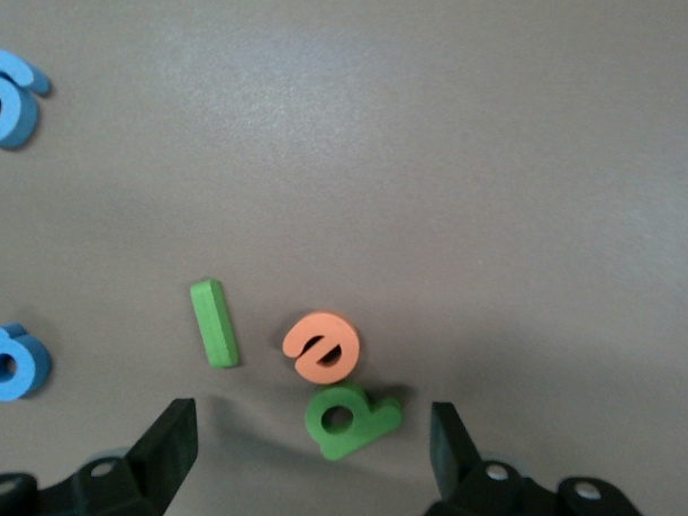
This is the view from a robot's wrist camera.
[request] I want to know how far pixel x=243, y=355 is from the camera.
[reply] Around 16.4 cm.
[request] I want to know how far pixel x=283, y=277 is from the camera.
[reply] Around 16.1 cm.
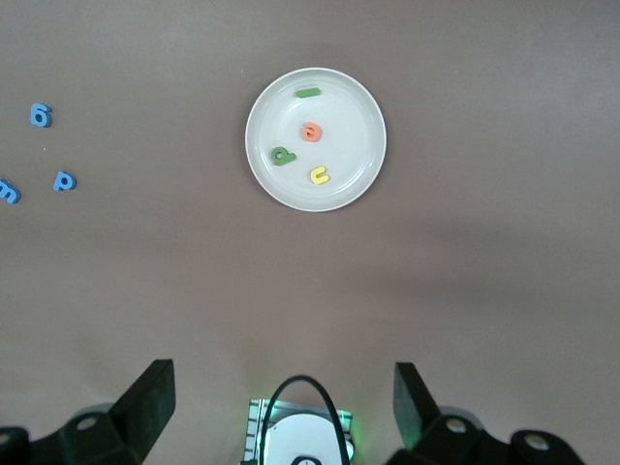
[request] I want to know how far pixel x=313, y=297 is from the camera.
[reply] Around 63.2 cm.
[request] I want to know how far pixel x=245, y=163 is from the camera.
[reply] Around 56.7 cm.
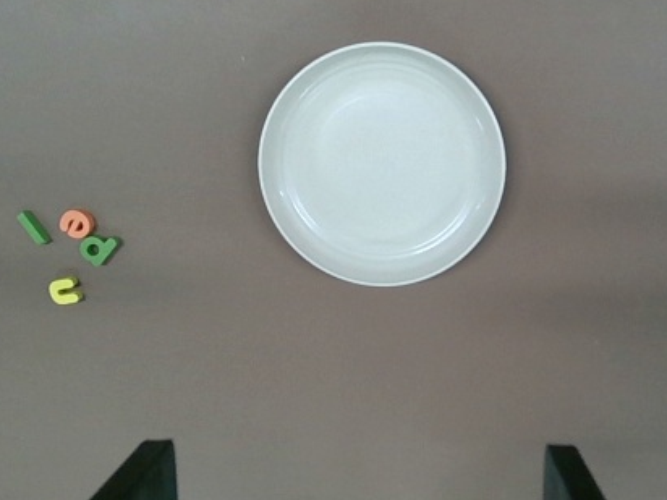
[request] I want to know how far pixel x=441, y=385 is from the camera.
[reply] Around 58.0 cm.
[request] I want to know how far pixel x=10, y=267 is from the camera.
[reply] Around 60.3 cm.
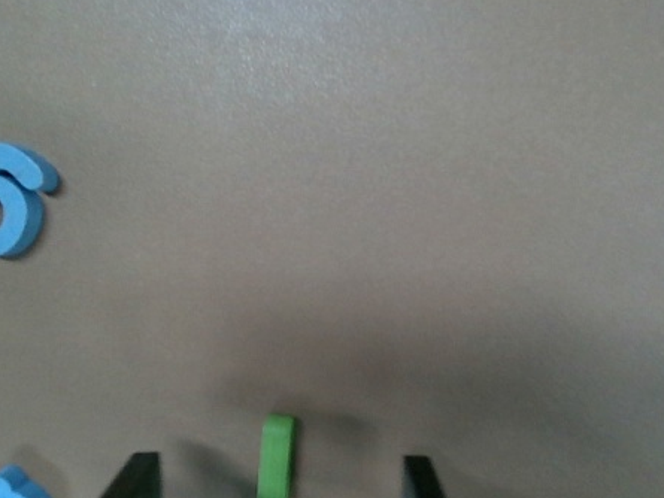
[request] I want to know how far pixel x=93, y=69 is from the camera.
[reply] Around 16.4 cm.
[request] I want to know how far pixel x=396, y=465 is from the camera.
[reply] Around 16.8 cm.
